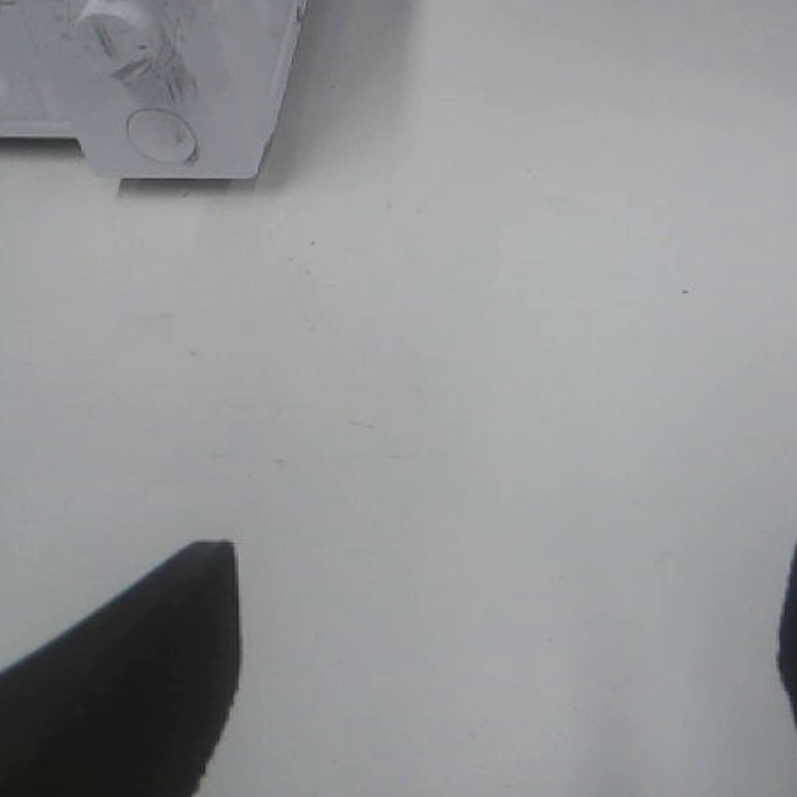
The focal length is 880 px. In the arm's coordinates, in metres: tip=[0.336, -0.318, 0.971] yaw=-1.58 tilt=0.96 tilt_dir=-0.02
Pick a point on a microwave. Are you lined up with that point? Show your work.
Microwave: at (165, 75)
Where the gripper would land if it went straight down: below the picture
Gap right in the picture ≈ -0.165 m
Gap up in the picture ≈ 0.335 m
Picture right, in the arm's axes = (cos(yaw), sin(yaw)) = (cos(-1.58), sin(-1.58)) = (-0.009, -1.000)
Picture up, in the arm's axes = (-sin(yaw), cos(yaw)) = (1.000, -0.009)
Move = gap right · picture right + gap up · picture up = -0.165 · (-0.009, -1.000) + 0.335 · (1.000, -0.009) = (0.336, 0.162) m
New position = tip + move = (0.336, -0.318) + (0.336, 0.162) = (0.672, -0.156) m
Distance to move = √(0.336² + 0.162²) = 0.373 m
Lined up (within 0.02 m)? 0.373 ≥ 0.02, so no
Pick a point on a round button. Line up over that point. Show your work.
Round button: at (161, 133)
Where the gripper would land if it went straight down: below the picture
Gap right in the picture ≈ -0.176 m
Gap up in the picture ≈ 0.332 m
Picture right, in the arm's axes = (cos(yaw), sin(yaw)) = (cos(-1.58), sin(-1.58)) = (-0.009, -1.000)
Picture up, in the arm's axes = (-sin(yaw), cos(yaw)) = (1.000, -0.009)
Move = gap right · picture right + gap up · picture up = -0.176 · (-0.009, -1.000) + 0.332 · (1.000, -0.009) = (0.334, 0.173) m
New position = tip + move = (0.336, -0.318) + (0.334, 0.173) = (0.670, -0.145) m
Distance to move = √(0.334² + 0.173²) = 0.376 m
Lined up already (within 0.02 m)? 0.376 ≥ 0.02, so no
